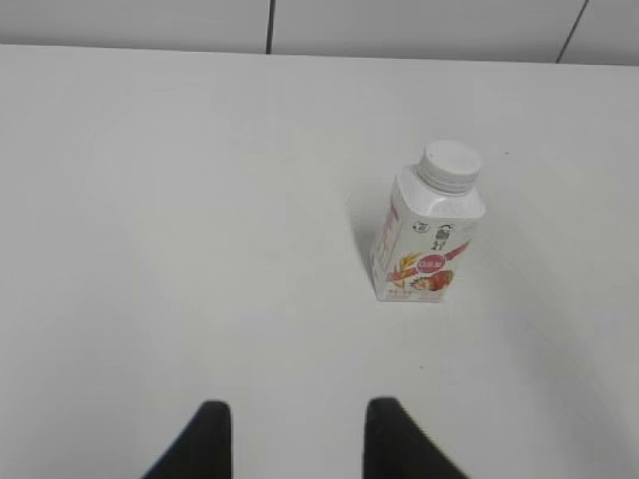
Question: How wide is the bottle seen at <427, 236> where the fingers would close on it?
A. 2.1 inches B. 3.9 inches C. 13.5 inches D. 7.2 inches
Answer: A

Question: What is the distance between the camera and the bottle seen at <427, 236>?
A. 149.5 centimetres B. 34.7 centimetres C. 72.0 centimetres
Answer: B

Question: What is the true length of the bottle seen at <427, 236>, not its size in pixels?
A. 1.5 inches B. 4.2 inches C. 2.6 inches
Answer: B

